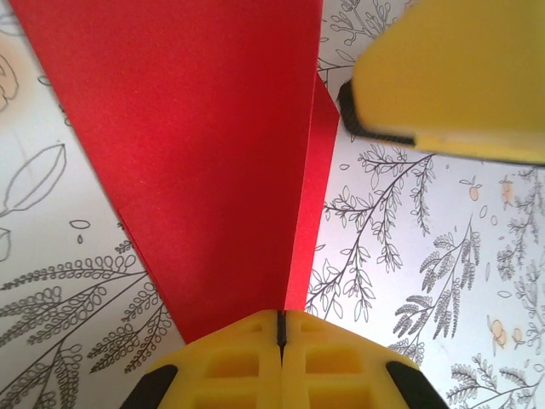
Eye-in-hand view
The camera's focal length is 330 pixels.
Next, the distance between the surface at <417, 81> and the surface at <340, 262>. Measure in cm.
About 8.3 centimetres
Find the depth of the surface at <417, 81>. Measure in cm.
About 6.0 centimetres
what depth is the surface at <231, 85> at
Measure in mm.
About 116 millimetres
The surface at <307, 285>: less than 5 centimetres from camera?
No
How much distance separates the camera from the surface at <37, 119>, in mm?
About 87 millimetres
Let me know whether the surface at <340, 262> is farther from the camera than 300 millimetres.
No
